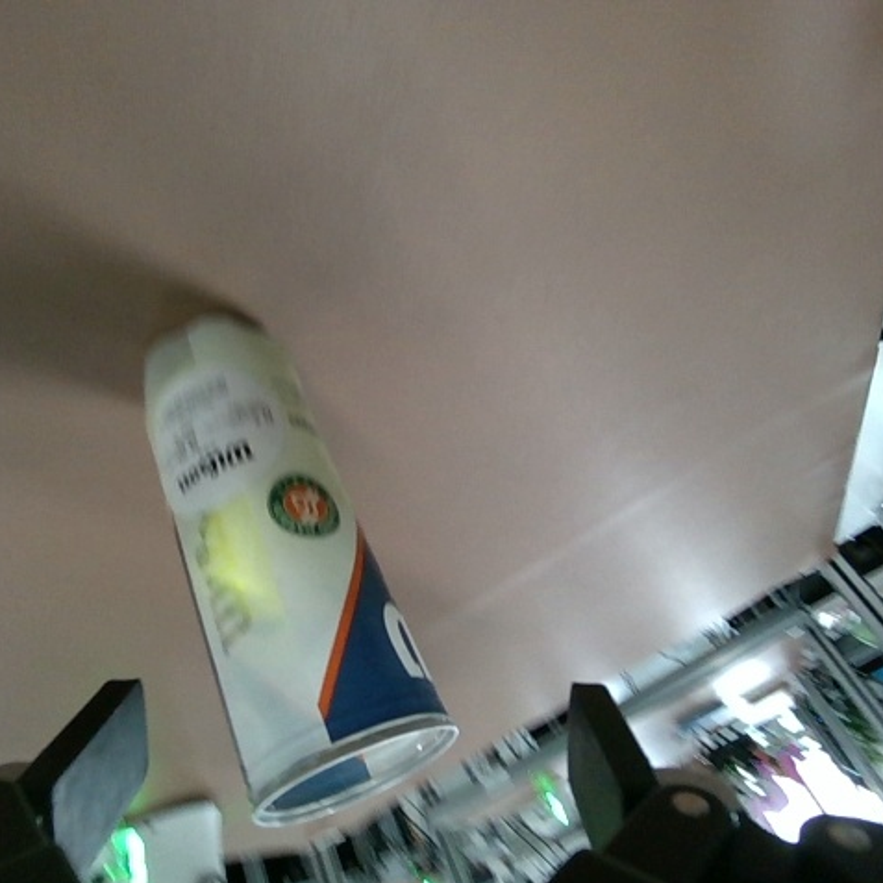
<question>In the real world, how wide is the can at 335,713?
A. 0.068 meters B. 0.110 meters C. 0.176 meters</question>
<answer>A</answer>
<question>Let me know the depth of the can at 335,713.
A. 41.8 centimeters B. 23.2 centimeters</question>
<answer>B</answer>
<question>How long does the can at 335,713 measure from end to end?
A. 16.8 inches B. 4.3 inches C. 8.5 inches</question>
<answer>C</answer>
